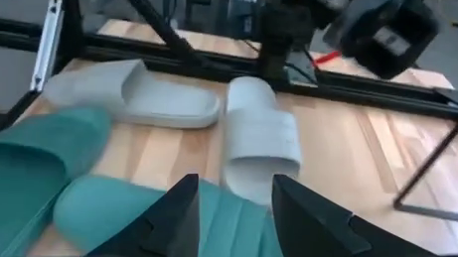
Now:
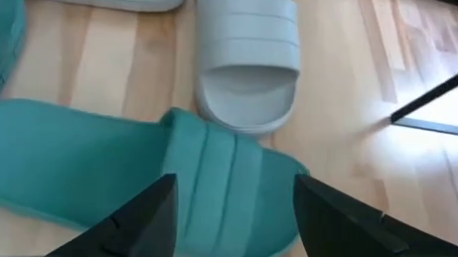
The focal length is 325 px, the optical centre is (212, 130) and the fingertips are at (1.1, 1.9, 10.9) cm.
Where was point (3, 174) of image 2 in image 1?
[82, 219]
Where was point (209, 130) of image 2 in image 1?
[224, 193]
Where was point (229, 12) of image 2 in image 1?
[244, 122]
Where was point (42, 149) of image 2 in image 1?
[109, 205]
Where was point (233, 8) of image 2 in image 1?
[247, 119]
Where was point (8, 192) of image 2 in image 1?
[84, 231]
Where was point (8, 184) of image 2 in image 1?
[84, 226]
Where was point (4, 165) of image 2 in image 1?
[84, 214]
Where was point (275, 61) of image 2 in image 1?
[278, 153]
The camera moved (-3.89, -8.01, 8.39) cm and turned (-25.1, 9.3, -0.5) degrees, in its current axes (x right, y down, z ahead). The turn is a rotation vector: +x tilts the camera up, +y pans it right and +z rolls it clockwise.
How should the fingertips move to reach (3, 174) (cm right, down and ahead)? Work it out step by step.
Match in image 1: (82, 219)
Lens distortion: small
With the camera's turn undone = (82, 219) rotated by (25.1, -9.3, 0.5) degrees = (19, 73)
Disparity in y = 73 - 174 = -101 px
Pixels from centre = 73 - 130 = -57 px
Depth = (focal length × move down - pixels from centre × move ahead) / disparity = (325 × (-8.01) - (-57) × 8.39) / (-101) = (-2603.25 - (-478.23)) / (-101) = -2125.02 / (-101) = 21.0 cm
Right of the camera ≈ -13.7 cm
Down from the camera ≈ 2.8 cm
From the fingertips = (right, down, depth) - fingertips = (-13.7, 2.8, 21.0) - (1.1, 1.9, 10.9) = (-14.8, 0.9, 10.1) cm
Between the fingers? no
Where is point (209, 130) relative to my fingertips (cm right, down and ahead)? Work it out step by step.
Match in image 1: (224, 193)
Lens distortion: small
With the camera's turn undone = (224, 193) rotated by (25.1, -9.3, 0.5) degrees = (170, 48)
Disparity in y = 48 - 130 = -82 px
Pixels from centre = 48 - 130 = -82 px
Depth = (focal length × move down - pixels from centre × move ahead) / disparity = (325 × (-8.01) - (-82) × 8.39) / (-82) = (-2603.25 - (-687.98)) / (-82) = -1915.27 / (-82) = 23.4 cm
Right of the camera = (x - centre x) × depth / focal length = (209 - 212) × 23.4 / 325 = -0.2 cm
Down from the camera = (y - centre y) × depth / focal length = (130 - 130) × 23.4 / 325 = 0.0 cm
From the fingertips = (right, down, depth) - fingertips = (-0.2, 0.0, 23.4) - (1.1, 1.9, 10.9) = (-1.3, -1.9, 12.5) cm
Between the fingers? no
